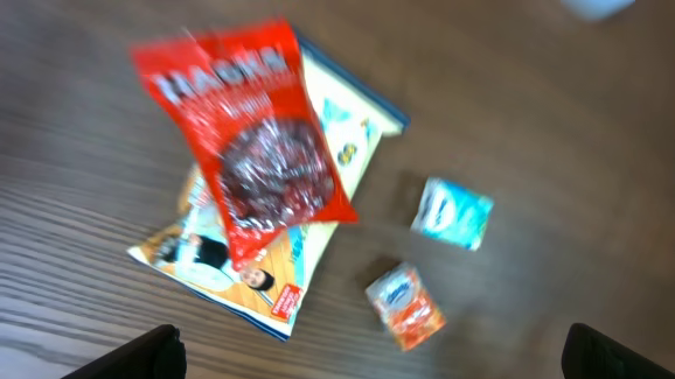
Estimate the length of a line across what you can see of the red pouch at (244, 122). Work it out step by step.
Actual size ≈ 14.1 cm
Edges: (209, 35), (286, 225)
Apparent size = √((286 - 209)² + (225 - 35)²) = 205 px
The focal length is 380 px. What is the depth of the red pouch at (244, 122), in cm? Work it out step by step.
Depth = focal length · actual size / apparent size = 380 · 14.1 / 205 = 26.1 cm
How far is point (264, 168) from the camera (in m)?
0.269
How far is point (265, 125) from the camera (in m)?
0.265
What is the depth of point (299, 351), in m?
0.360
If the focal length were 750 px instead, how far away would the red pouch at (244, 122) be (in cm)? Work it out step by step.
Depth = focal length · actual size / apparent size = 750 · 14.1 / 205 = 51.6 cm
